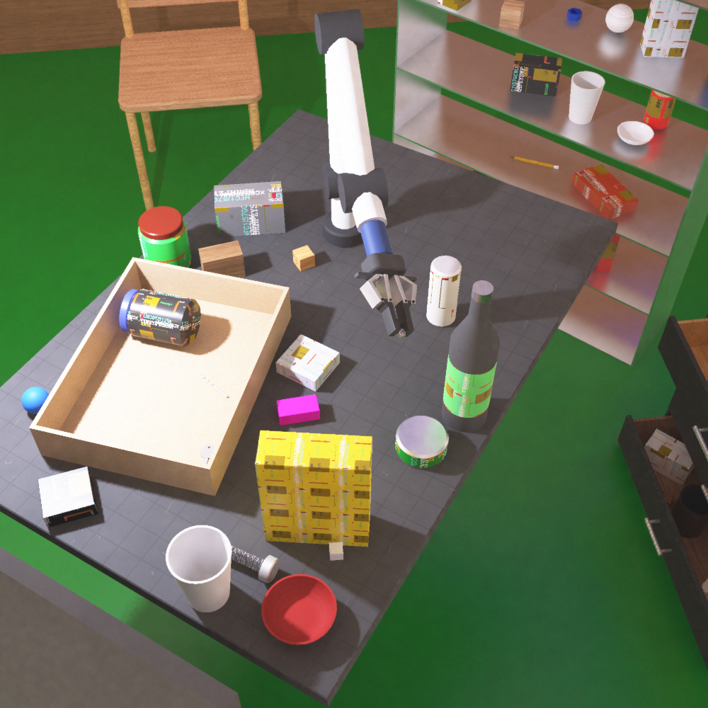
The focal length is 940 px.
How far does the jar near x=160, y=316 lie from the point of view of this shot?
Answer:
1.62 m
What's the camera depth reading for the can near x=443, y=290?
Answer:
1.64 m
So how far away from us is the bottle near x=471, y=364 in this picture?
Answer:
1.43 m
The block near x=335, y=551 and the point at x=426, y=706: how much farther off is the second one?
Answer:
0.73 m
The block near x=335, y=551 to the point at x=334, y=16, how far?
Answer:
0.86 m
